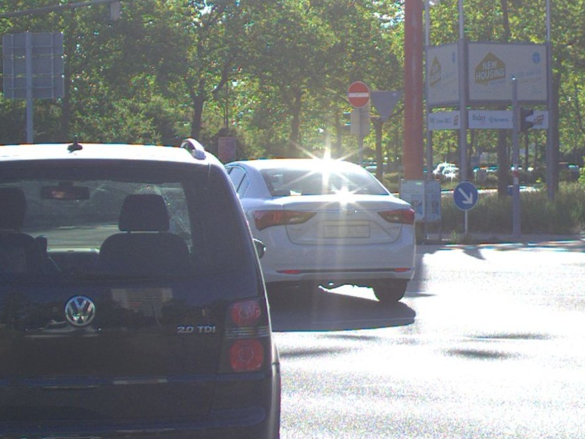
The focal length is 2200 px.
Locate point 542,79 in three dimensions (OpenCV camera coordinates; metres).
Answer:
(6.39, -3.54, 56.05)

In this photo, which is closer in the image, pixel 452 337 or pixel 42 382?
pixel 42 382

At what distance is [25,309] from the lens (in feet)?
27.6

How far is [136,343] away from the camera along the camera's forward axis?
8372mm

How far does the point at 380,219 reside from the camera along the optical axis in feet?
68.5

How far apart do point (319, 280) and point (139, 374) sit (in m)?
12.5

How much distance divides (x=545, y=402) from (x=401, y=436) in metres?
1.79

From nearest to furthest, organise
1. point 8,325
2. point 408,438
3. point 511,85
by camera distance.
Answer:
point 8,325, point 408,438, point 511,85

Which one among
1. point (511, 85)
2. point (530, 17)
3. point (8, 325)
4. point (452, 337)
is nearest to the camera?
point (8, 325)

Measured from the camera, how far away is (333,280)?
20607 millimetres

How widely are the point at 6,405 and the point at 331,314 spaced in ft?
41.6

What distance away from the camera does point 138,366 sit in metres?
8.42

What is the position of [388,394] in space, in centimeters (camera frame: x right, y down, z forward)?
(62, 113, 1426)

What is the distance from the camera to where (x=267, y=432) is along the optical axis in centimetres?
843

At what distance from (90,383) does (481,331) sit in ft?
36.1

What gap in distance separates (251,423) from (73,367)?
0.71 metres

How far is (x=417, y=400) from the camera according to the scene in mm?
13878

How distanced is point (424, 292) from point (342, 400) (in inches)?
293

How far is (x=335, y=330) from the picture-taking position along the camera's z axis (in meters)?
19.3

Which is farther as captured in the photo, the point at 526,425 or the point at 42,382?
the point at 526,425

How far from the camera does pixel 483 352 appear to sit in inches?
672

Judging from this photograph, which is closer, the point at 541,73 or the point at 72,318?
the point at 72,318

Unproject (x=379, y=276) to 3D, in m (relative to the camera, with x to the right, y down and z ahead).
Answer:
(0.82, 0.53, 20.78)
